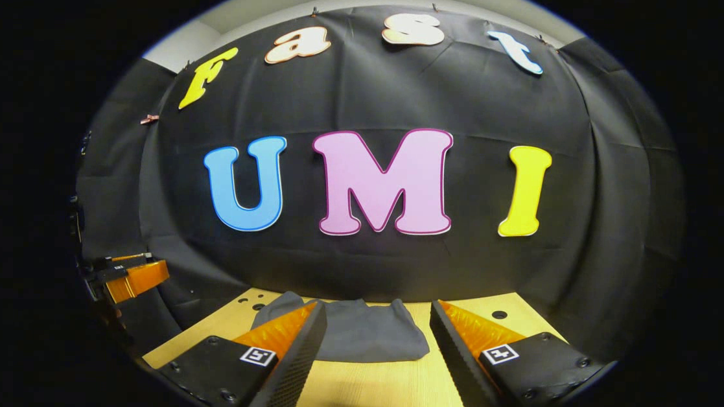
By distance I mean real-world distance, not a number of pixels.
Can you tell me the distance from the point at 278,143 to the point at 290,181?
0.132 meters

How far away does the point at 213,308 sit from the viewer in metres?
0.683

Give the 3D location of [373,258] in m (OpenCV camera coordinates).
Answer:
(0.031, 0.185, 0.591)

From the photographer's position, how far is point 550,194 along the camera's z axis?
44.2 cm

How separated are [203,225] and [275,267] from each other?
375mm

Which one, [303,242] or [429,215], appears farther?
[303,242]

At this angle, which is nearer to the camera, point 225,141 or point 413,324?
point 413,324

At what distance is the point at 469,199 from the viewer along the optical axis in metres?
0.498

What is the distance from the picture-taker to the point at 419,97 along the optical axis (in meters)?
0.468

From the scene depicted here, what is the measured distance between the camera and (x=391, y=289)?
627 mm

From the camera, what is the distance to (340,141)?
1.694 feet

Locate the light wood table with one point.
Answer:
[382,398]

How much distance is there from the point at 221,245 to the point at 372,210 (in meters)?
0.620

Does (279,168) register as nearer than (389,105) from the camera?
No

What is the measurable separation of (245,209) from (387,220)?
450mm

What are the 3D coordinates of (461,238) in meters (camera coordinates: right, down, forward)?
(0.280, 0.108, 0.530)

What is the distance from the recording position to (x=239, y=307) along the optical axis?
0.597 m

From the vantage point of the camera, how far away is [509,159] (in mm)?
456
